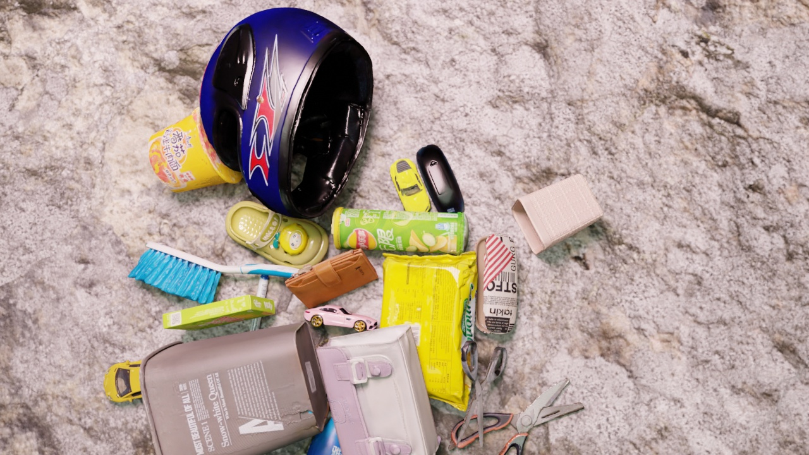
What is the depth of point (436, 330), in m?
0.887
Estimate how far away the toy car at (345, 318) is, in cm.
95.3
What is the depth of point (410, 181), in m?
0.973
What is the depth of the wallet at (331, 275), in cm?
94.0
